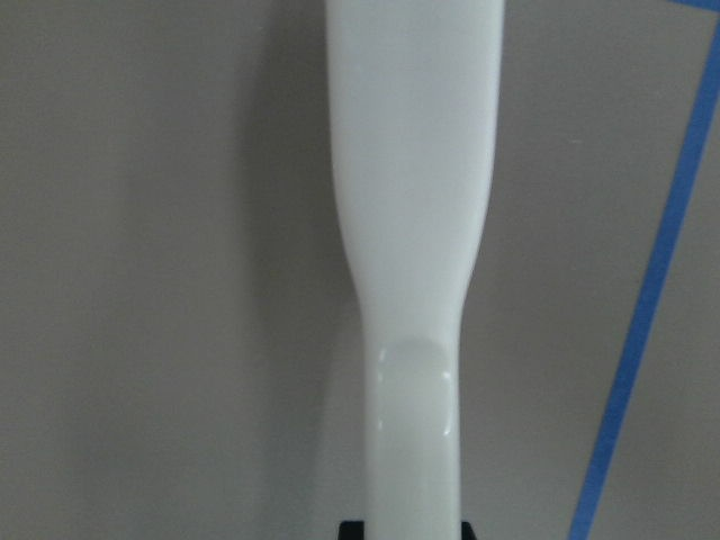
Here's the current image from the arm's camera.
Input: Estimate how far from the lens the point at (611, 47) is. Give it in centimetres. Digits only.
Output: 22
Input: Which is nearest the camera out of the point at (641, 47) and the point at (451, 251)?
Output: point at (451, 251)
Input: I want the depth gap: how far behind the point at (411, 181) is the point at (111, 492) in centimetres? Digits only.
Output: 10
Input: Tell me the distance between the point at (532, 482) and the point at (568, 287). Give it in centimetres. Digits only.
Output: 10
Input: Using depth, how far is the point at (411, 181) from the point at (641, 47) in centimetres? Digits only.
Output: 15
Input: Along the viewing direction, how far away is the point at (568, 287) in centimetres? Digits only.
Output: 24
Input: What depth would a depth sensor at the camera report for the point at (532, 482) in centimetres? Digits only.
Output: 26
Input: From the point at (611, 47), how far is the point at (451, 251) in centimetres? Digits only.
Output: 14
